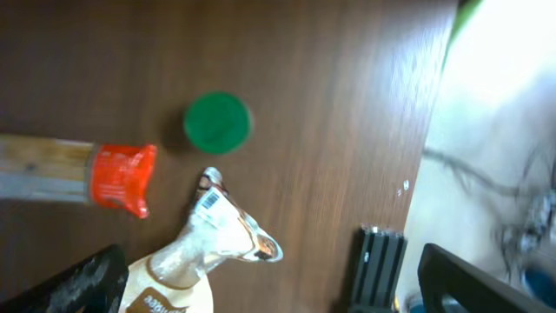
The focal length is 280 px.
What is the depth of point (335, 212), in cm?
39.3
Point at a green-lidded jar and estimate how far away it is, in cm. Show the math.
Location: (217, 117)
Edge pixels: (195, 101), (240, 146)
Size in pixels = √((240 - 195)² + (146 - 101)²) = 64 px
Actual size ≈ 6.6 cm
Distance = focal length × actual size / size in pixels = 280 × 6.6 / 64 = 28.9 cm
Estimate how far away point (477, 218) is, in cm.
121.3
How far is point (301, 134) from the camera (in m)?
0.379
